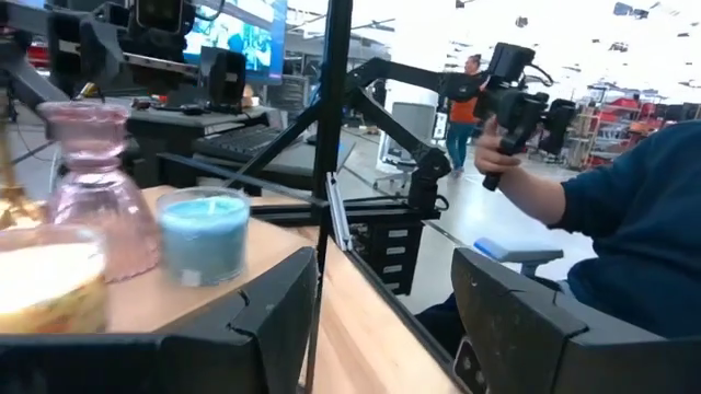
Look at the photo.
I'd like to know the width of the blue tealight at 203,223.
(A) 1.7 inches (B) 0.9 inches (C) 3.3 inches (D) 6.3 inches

A

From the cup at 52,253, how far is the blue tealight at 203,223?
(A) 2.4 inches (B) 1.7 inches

A

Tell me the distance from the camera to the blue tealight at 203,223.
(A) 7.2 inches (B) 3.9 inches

A

